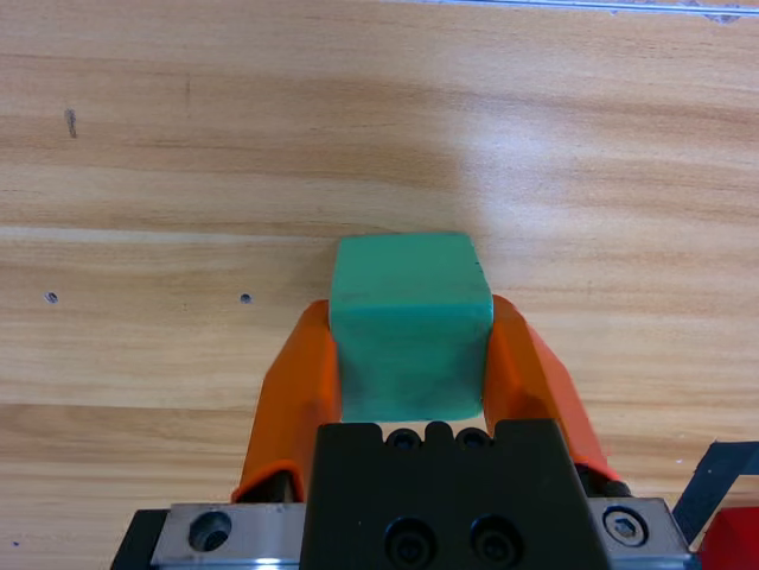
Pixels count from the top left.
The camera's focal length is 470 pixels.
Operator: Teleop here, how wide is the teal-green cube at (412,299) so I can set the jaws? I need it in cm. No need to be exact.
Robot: 4 cm.
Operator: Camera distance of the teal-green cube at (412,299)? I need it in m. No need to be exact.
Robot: 0.11 m.
